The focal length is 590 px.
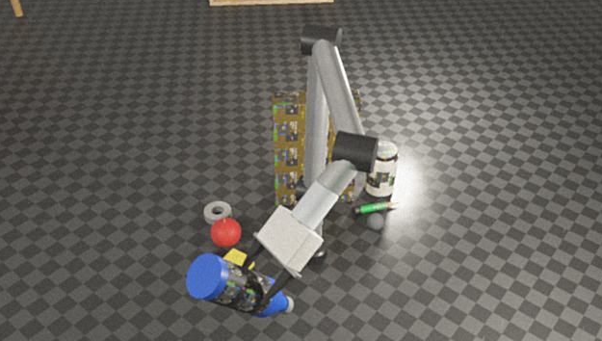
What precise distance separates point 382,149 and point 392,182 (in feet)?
0.32

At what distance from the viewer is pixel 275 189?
1476mm

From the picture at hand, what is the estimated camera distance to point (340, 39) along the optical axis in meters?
1.07

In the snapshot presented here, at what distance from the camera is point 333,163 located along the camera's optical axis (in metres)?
0.90

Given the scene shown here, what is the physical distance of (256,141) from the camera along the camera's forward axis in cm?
172.7

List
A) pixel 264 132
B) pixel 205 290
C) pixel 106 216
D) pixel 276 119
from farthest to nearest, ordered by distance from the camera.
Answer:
pixel 264 132
pixel 106 216
pixel 276 119
pixel 205 290

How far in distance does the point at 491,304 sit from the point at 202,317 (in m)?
0.63

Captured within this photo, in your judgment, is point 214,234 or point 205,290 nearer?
point 205,290

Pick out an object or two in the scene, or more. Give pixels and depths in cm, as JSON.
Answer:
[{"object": "bottle", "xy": [234, 287], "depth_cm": 84.7}, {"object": "jar", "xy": [383, 170], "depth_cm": 147.9}, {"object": "marker", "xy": [373, 207], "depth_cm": 149.0}]

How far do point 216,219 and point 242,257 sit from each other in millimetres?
154

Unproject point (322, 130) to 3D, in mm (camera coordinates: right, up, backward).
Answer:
(41, 78, -1151)

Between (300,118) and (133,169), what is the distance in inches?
21.64

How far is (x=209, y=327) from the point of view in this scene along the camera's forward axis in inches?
48.26

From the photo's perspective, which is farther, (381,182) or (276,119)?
(381,182)

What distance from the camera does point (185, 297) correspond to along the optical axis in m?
1.29

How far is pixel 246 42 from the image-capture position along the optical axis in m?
2.20

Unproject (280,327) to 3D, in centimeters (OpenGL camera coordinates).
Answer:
(-4.2, -32.8, -122.6)

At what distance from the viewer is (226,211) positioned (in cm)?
146.8
